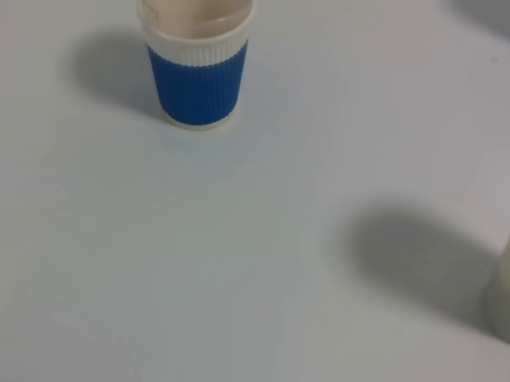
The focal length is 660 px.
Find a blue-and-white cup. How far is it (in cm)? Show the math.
Location: (209, 79)
Edges: (149, 52), (246, 52)
Apparent size = 246 − 149 = 97 px
Real size ≈ 6.0 cm
Depth = focal length × real size / apparent size = 660 × 6.0 / 97 = 40.8 cm
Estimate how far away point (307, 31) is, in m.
0.524
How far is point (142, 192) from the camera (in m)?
0.417
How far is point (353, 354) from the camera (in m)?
0.345
